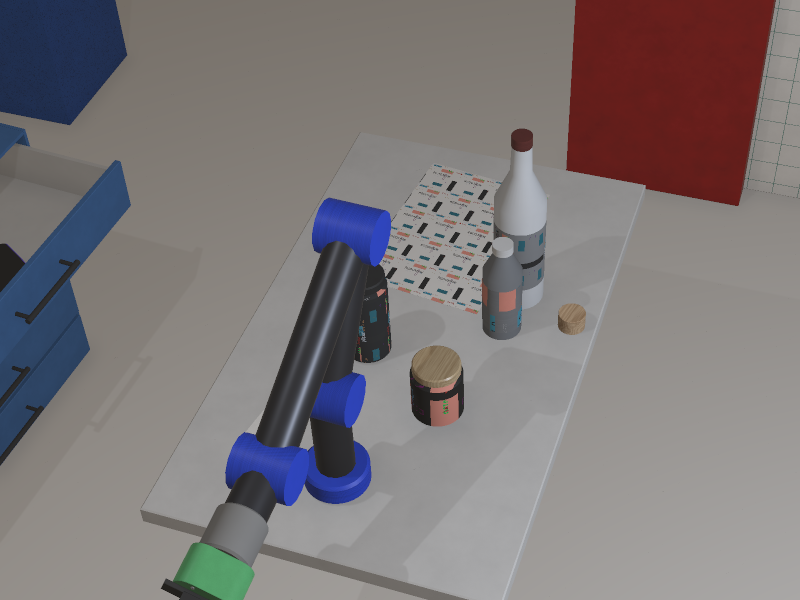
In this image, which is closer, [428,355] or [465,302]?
[428,355]

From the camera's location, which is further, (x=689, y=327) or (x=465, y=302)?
(x=689, y=327)

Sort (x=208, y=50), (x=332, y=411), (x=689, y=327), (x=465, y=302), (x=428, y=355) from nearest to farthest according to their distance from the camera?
(x=332, y=411) → (x=428, y=355) → (x=465, y=302) → (x=689, y=327) → (x=208, y=50)

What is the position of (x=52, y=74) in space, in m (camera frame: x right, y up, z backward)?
(-0.877, 0.569, -3.506)

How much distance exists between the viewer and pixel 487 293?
1.987 metres

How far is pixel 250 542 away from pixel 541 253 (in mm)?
693

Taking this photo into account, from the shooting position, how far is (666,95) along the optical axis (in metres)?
3.136

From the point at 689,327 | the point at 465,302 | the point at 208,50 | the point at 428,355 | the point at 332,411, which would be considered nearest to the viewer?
the point at 332,411

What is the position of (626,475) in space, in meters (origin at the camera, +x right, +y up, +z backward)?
(0.447, -0.347, -2.742)

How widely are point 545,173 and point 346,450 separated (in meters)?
0.717

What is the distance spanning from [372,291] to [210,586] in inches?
21.55

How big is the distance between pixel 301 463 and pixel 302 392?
8.3cm

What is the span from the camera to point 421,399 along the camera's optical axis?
189.2 centimetres

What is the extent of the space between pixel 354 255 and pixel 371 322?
0.987ft

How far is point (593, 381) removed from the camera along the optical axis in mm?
2920

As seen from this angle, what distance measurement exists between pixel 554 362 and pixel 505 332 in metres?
0.085

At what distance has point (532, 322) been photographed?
206.3 cm

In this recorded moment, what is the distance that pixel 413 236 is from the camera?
86.91 inches

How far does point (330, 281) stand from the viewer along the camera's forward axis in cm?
165.3

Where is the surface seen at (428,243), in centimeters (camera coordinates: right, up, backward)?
(4.5, 8.9, -219.5)

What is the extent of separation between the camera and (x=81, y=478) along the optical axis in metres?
2.794

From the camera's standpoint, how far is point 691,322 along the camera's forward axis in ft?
9.935
